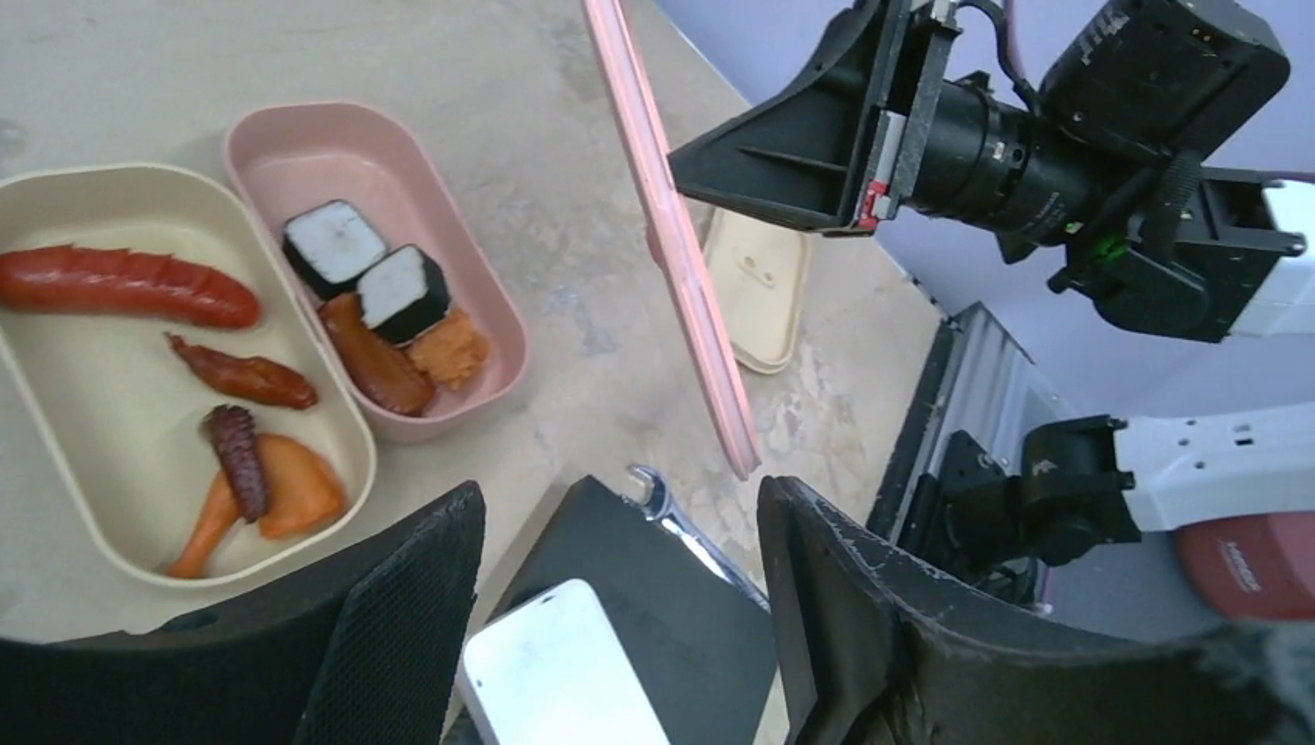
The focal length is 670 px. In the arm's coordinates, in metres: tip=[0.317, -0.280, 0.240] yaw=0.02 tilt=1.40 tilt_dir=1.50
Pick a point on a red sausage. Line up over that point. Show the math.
Red sausage: pixel (123, 284)
Where the gripper would land: (413, 637)
Offset right in the picture ~ -0.155 m
Offset up in the picture ~ 0.124 m
Picture right, in the arm's axes = (cos(yaw), sin(yaw)) = (cos(0.02), sin(0.02)) = (1.000, 0.020)
Picture up, in the arm's axes = (-sin(yaw), cos(yaw)) = (-0.020, 1.000)
Move = offset right * picture right + offset up * picture up = -0.155 * (1.000, 0.020) + 0.124 * (-0.020, 1.000) = (-0.157, 0.121) m
Target = tip + move = (0.317, -0.280) + (-0.157, 0.121) = (0.160, -0.159) m
Distance to move = sqrt((-0.157)**2 + 0.121**2) = 0.198 m
Lined up before the move (within 0.02 m)? 0.198 >= 0.02, so no
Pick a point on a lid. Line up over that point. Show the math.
Lid: pixel (684, 264)
Where the gripper would land: (413, 637)
Offset right in the picture ~ 0.022 m
Offset up in the picture ~ 0.082 m
Picture right, in the arm's axes = (cos(yaw), sin(yaw)) = (cos(0.02), sin(0.02)) = (1.000, 0.020)
Picture up, in the arm's axes = (-sin(yaw), cos(yaw)) = (-0.020, 1.000)
Move = offset right * picture right + offset up * picture up = 0.022 * (1.000, 0.020) + 0.082 * (-0.020, 1.000) = (0.020, 0.082) m
Target = tip + move = (0.317, -0.280) + (0.020, 0.082) = (0.337, -0.198) m
Distance to move = sqrt(0.020**2 + 0.082**2) = 0.084 m
Lined up before the move (within 0.02 m)? 0.084 >= 0.02, so no
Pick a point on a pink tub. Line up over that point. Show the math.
Pink tub: pixel (310, 155)
Where the gripper would land: (413, 637)
Offset right in the picture ~ -0.109 m
Offset up in the picture ~ 0.247 m
Picture right, in the arm's axes = (cos(yaw), sin(yaw)) = (cos(0.02), sin(0.02)) = (1.000, 0.020)
Picture up, in the arm's axes = (-sin(yaw), cos(yaw)) = (-0.020, 1.000)
Move = offset right * picture right + offset up * picture up = -0.109 * (1.000, 0.020) + 0.247 * (-0.020, 1.000) = (-0.114, 0.245) m
Target = tip + move = (0.317, -0.280) + (-0.114, 0.245) = (0.203, -0.035) m
Distance to move = sqrt((-0.114)**2 + 0.245**2) = 0.270 m
Lined up before the move (within 0.02 m)? 0.270 >= 0.02, so no
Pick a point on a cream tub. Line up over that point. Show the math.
Cream tub: pixel (93, 387)
Where the gripper would land: (413, 637)
Offset right in the picture ~ -0.153 m
Offset up in the picture ~ 0.086 m
Picture right, in the arm's axes = (cos(yaw), sin(yaw)) = (cos(0.02), sin(0.02)) = (1.000, 0.020)
Picture up, in the arm's axes = (-sin(yaw), cos(yaw)) = (-0.020, 1.000)
Move = offset right * picture right + offset up * picture up = -0.153 * (1.000, 0.020) + 0.086 * (-0.020, 1.000) = (-0.155, 0.083) m
Target = tip + move = (0.317, -0.280) + (-0.155, 0.083) = (0.162, -0.197) m
Distance to move = sqrt((-0.155)**2 + 0.083**2) = 0.176 m
Lined up before the move (within 0.02 m)? 0.176 >= 0.02, so no
